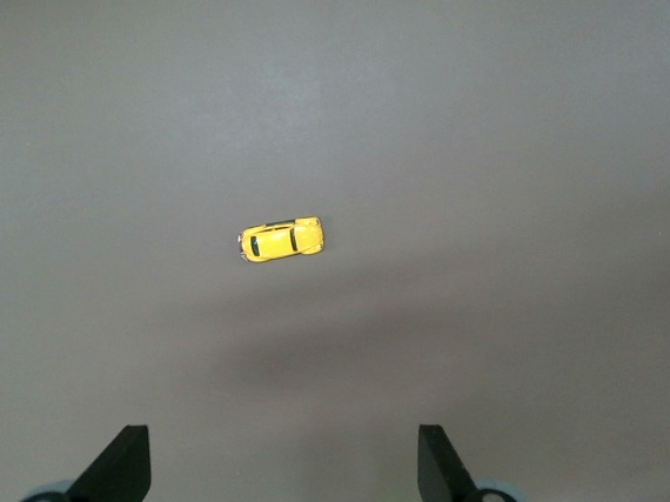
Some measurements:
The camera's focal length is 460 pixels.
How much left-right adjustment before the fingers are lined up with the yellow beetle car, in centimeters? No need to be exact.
Centering the tool tip on the yellow beetle car calls for a sideways translation of 5 cm left.

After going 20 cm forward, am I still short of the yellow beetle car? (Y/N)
Y

